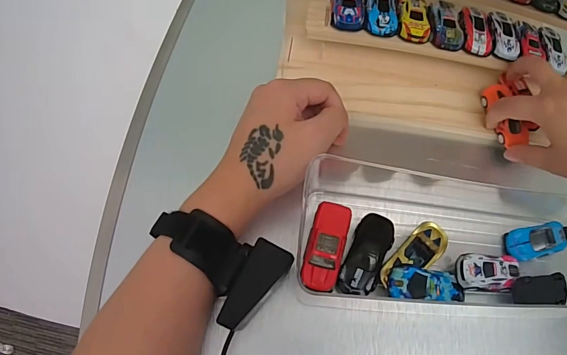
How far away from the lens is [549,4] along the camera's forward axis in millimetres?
328

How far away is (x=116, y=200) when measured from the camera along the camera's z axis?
34.6cm

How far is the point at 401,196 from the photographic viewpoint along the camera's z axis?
349 millimetres

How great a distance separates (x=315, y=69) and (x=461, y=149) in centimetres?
16.2

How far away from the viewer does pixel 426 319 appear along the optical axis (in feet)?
1.01

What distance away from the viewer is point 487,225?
1.122 ft

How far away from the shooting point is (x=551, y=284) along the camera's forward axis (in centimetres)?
29.6

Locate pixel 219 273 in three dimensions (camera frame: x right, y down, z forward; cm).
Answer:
(-4.6, 6.6, 28.5)

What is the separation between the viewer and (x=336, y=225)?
1.039 ft

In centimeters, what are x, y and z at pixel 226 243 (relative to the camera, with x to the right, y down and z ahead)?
(-4.0, 4.5, 28.5)

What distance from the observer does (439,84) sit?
1.262 feet

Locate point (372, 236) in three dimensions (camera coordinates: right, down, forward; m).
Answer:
(0.070, 0.046, 0.320)

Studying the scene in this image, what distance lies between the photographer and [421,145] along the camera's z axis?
1.199 feet
